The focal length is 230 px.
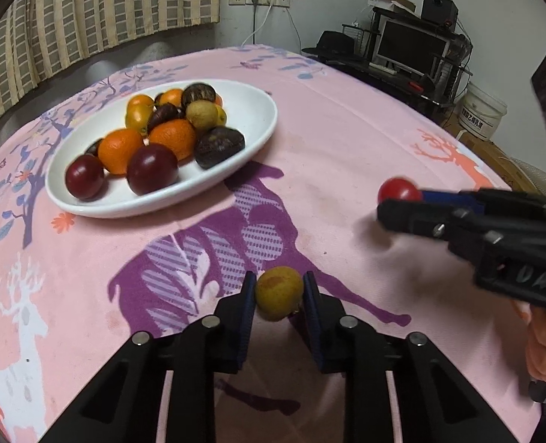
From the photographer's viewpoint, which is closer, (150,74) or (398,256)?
(398,256)

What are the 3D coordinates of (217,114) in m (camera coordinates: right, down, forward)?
(-0.047, -0.090, 0.176)

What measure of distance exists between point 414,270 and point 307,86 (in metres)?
0.32

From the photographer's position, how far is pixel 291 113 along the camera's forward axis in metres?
0.26

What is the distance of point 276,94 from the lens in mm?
300

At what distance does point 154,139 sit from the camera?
0.533 feet

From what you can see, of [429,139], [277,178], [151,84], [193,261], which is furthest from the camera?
[151,84]

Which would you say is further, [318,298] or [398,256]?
[398,256]

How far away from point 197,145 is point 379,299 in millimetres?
175

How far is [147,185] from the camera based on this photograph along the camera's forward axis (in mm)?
140

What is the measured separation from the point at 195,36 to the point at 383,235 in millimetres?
1119

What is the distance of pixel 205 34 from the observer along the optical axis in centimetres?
76.4

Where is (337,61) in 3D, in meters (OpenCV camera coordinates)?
(0.314, -0.790, 0.907)

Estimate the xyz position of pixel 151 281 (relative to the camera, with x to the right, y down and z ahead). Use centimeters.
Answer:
(-7.6, 3.7, 12.7)

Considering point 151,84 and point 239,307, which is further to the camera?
point 151,84

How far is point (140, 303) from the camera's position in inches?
4.62

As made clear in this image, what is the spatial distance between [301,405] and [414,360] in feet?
0.22

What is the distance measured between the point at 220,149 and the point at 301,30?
129.4 cm

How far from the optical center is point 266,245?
14.8cm

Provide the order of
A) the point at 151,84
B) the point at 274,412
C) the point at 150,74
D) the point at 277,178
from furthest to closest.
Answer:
the point at 150,74 → the point at 151,84 → the point at 277,178 → the point at 274,412

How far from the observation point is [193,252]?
0.463ft

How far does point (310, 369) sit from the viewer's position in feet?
0.33

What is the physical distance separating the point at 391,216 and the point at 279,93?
0.887 ft
